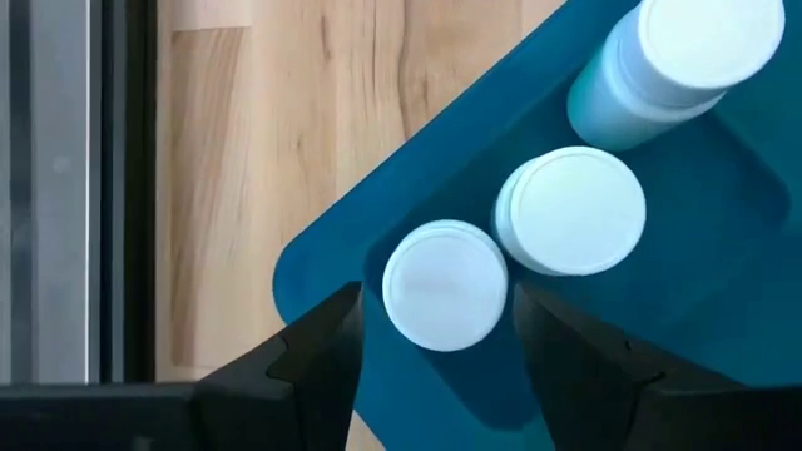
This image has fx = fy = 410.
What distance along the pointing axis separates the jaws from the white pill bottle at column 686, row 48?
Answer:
About 0.021 meters.
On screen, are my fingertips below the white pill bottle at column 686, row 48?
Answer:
Yes.
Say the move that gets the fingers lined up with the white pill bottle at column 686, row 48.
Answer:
0.065 meters to the right, then 0.064 meters up.
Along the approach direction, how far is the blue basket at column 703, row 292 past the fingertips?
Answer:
About 0.057 meters.
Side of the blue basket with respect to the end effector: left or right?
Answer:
Right.
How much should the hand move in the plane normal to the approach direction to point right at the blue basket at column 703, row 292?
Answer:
0.118 meters to the right, then 0.029 meters down.
